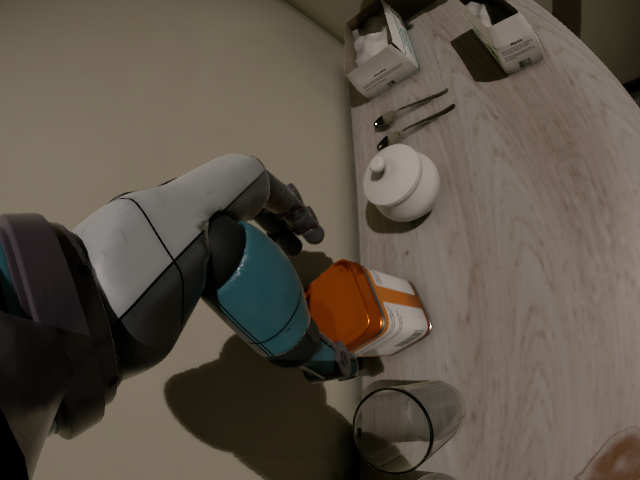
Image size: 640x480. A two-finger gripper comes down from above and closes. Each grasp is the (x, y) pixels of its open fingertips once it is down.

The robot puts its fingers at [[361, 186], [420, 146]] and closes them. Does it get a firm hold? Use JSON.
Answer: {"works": true}

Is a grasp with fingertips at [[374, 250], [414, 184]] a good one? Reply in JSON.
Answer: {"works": false, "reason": "slips"}

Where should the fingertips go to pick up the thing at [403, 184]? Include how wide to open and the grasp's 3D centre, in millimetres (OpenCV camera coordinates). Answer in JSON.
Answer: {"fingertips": [[370, 208], [416, 145]], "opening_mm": 90, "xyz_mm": [83, -70, 302]}

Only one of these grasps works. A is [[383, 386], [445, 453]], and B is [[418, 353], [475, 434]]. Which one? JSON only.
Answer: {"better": "A", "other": "slips"}

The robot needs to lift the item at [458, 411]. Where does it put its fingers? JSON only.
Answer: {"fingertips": [[408, 378], [442, 454]]}

